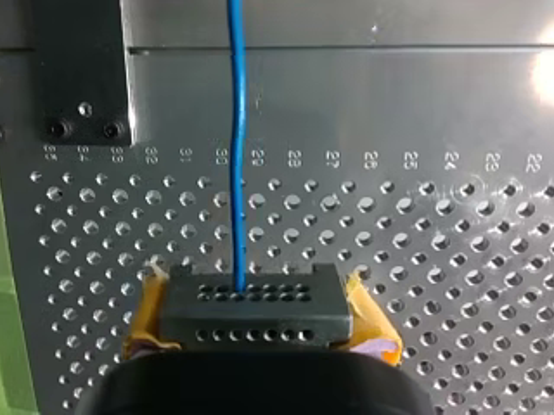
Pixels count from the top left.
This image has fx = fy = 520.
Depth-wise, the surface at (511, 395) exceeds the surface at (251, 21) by 0.051 m.
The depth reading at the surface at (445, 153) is 0.275 m.
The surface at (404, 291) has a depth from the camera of 0.299 m.
